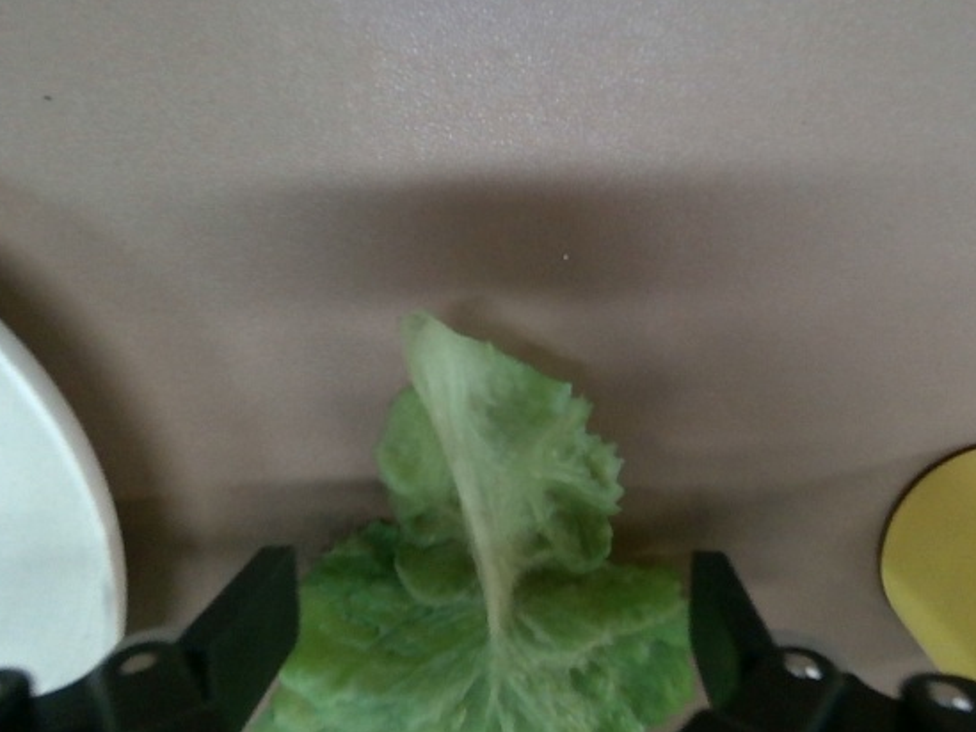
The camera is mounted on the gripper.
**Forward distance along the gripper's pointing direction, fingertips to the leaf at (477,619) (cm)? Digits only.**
1.3

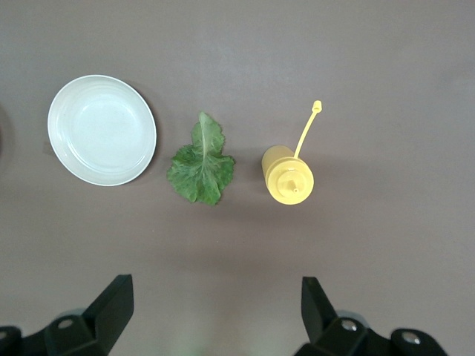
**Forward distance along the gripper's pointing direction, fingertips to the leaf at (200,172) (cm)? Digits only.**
38.0

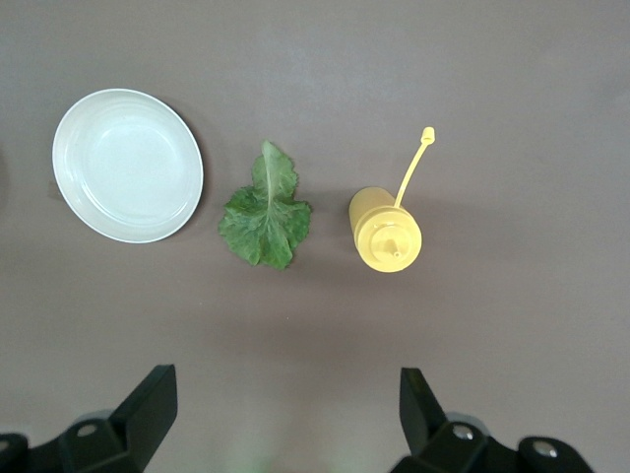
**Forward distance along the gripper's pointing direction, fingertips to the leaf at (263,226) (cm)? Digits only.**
36.1

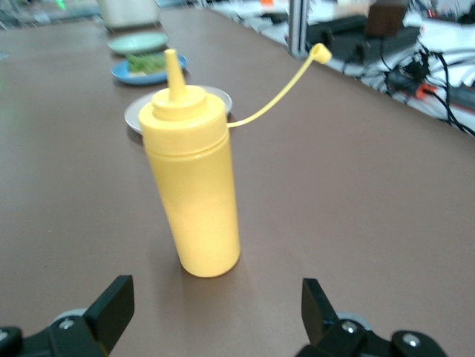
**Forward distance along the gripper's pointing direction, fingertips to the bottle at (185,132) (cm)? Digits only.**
2.4

